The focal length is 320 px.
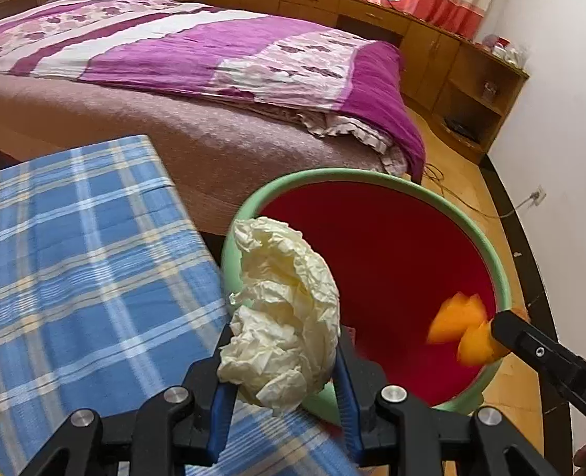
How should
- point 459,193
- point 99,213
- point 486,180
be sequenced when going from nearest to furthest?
point 99,213
point 459,193
point 486,180

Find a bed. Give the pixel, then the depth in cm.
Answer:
[168,78], 66.0 cm

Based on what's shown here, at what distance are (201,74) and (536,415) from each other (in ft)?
4.81

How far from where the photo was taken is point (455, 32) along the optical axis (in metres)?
2.33

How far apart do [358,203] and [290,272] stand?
25.0cm

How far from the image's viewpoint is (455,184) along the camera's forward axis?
171.9cm

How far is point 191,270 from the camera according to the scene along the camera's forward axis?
0.23m

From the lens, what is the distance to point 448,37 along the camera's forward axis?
2.02 m

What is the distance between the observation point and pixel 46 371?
0.474ft

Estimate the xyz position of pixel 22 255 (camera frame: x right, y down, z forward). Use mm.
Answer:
(-222, 12, 195)

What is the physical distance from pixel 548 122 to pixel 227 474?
2.01 meters

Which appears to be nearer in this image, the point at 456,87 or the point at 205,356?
the point at 205,356

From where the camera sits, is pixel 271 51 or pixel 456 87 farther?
pixel 456 87

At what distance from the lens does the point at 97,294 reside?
0.638 feet

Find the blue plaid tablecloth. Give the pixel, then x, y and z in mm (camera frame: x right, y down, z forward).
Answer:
(83, 240), at (-171, 0, 224)

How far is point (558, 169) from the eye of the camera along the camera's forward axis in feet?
3.78

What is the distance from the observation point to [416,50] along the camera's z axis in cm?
226.8

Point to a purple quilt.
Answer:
(240, 45)

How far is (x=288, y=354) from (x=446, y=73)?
2783mm

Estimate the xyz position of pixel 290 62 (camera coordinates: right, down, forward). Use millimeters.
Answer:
(-6, -514, 845)
